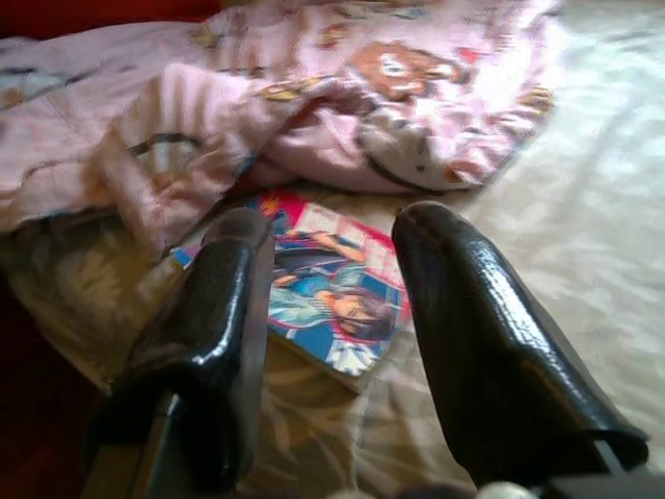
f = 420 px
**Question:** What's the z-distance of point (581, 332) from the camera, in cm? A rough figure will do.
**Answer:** Estimated at 33 centimetres.

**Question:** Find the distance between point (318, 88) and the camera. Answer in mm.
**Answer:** The depth is 451 millimetres.

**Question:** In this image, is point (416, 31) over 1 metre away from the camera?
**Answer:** No.

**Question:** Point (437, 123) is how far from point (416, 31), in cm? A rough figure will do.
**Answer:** Straight line: 41 centimetres.

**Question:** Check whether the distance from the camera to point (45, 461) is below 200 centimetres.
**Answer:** Yes.

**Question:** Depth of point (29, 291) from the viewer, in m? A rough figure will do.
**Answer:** Looks like 0.52 metres.

